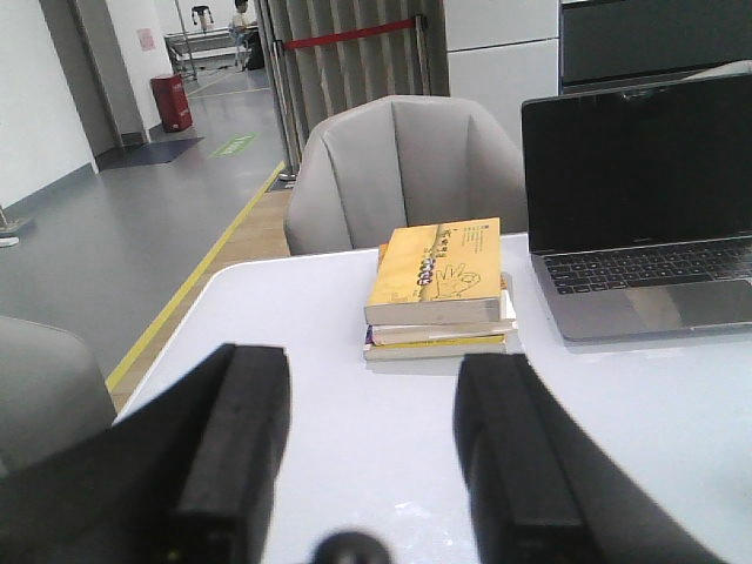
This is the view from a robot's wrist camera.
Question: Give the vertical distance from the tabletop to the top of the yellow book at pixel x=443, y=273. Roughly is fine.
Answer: 69 mm

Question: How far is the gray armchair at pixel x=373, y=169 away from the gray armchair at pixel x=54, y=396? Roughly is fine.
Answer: 680 mm

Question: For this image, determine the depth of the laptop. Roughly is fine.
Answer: 765 mm

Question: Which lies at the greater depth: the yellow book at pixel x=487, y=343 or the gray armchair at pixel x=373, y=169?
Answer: The gray armchair

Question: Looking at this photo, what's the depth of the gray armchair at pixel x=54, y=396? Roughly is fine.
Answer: 730 mm

